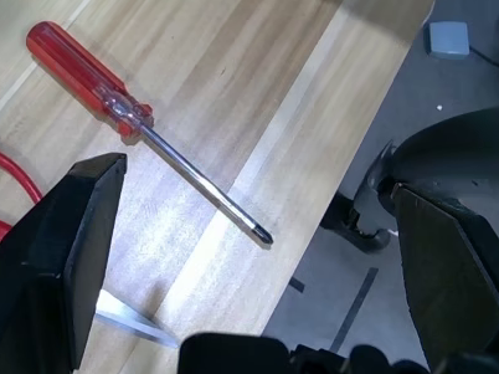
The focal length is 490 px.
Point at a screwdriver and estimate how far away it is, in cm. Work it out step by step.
Pixel: (101, 90)
Edge pixels: (32, 28), (268, 244)
Span in the image = √((268 - 32)² + (244 - 28)²) = 320 px
Physical span ≈ 17.9 cm
Distance = focal length · physical span / span in the image = 490 · 17.9 / 320 = 27.4 cm
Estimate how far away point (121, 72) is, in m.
0.292
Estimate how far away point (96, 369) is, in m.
0.242
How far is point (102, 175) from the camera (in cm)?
10.6
